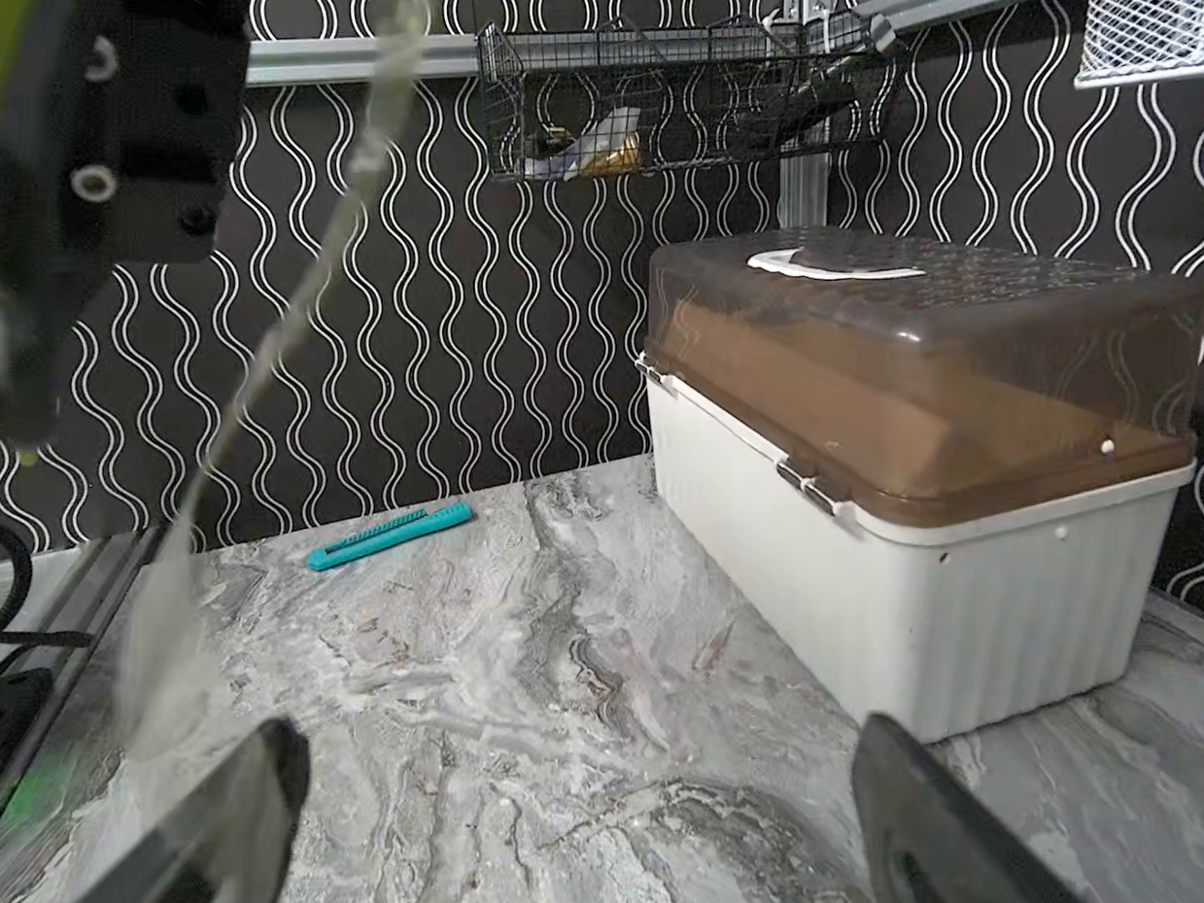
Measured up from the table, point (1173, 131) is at 279 mm.
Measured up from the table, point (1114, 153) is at 267 mm.
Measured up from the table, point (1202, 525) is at 35 mm.
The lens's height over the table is 286 mm.
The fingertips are 210 mm off the table.
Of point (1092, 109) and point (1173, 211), point (1173, 211) is lower.
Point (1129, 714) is 0 mm above the table.
